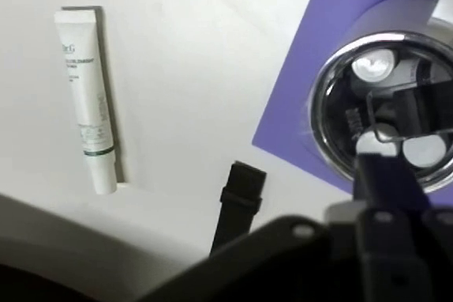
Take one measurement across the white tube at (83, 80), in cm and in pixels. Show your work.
Real span ≈ 14.3 cm
Opposite edges: (74, 10), (100, 194)
Span in the image = √((100 - 74)² + (194 - 10)²) = 186 px
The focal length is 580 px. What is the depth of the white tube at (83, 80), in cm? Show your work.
Distance from the camera = focal length · real span / span in the image = 580 · 14.3 / 186 = 44.6 cm
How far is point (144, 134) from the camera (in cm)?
44.8
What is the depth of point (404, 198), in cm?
14.1
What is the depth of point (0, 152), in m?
0.50
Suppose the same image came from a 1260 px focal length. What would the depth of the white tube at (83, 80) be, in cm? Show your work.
Distance from the camera = focal length · real span / span in the image = 1260 · 14.3 / 186 = 96.9 cm
